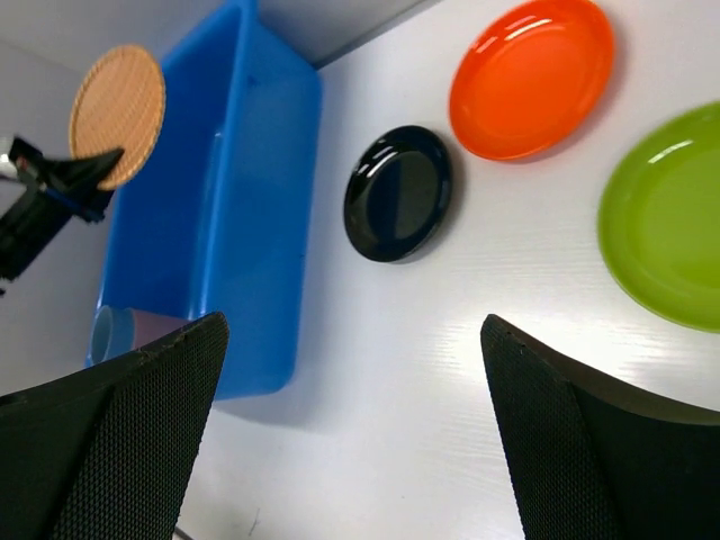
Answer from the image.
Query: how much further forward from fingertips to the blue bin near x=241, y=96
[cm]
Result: Around 37.5 cm.
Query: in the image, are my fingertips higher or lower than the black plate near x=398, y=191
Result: Lower.
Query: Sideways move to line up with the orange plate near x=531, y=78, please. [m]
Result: Right 0.149 m.
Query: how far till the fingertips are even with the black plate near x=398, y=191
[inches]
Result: Around 11.4 in.
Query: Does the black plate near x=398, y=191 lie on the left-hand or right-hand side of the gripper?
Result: Right.
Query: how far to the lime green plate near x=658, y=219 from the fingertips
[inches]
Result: Around 10.4 in.
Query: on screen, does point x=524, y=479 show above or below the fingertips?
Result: Below.
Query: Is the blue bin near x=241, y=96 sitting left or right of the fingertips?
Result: Left.
